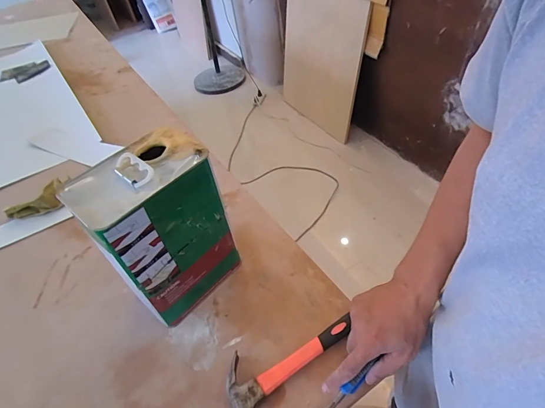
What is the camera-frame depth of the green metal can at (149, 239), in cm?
48.2
